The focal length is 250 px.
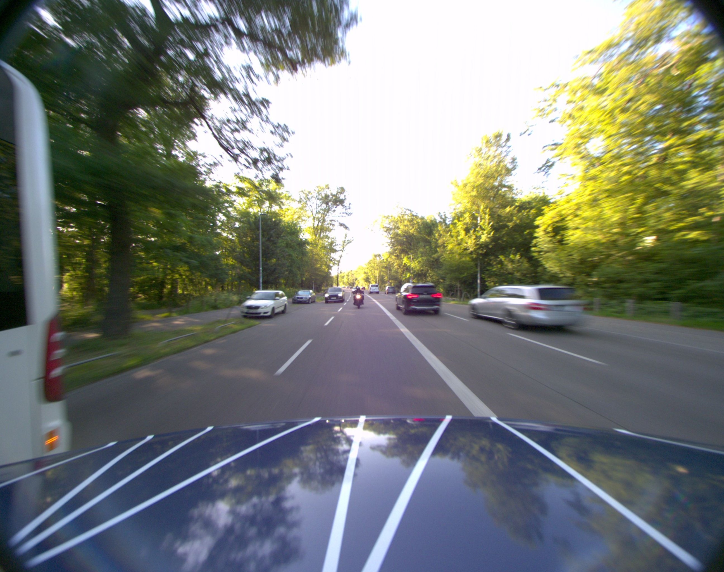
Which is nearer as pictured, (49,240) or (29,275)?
(29,275)

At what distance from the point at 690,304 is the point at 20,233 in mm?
19232

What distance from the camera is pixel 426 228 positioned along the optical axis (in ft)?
167

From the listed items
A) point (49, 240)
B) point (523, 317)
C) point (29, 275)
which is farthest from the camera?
point (523, 317)

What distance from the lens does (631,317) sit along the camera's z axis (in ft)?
19.4

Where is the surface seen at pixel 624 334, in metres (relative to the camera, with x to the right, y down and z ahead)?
(5.94, 1.03, 5.80)

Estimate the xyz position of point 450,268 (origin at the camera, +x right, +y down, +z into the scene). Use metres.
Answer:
(7.64, -1.75, 22.19)

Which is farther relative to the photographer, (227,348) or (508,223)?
(508,223)

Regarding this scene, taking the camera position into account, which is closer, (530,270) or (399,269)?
(530,270)

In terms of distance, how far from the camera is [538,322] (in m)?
7.07

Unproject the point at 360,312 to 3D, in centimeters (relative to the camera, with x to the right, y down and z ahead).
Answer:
(-20, 150, 1611)

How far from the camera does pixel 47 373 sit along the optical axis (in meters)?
1.52

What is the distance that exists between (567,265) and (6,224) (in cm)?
2152

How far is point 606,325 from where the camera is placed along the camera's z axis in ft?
19.2

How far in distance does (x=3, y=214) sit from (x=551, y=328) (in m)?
8.77

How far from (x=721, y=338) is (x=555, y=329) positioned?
594cm

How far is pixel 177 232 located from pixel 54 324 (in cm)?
1174

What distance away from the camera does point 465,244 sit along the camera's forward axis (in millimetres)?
23622

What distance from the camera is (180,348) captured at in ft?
23.4

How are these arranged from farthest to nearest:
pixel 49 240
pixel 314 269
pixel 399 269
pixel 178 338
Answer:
1. pixel 399 269
2. pixel 314 269
3. pixel 178 338
4. pixel 49 240

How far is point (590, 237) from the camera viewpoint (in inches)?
584

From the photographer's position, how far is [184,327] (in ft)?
35.3

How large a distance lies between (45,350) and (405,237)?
65.8m
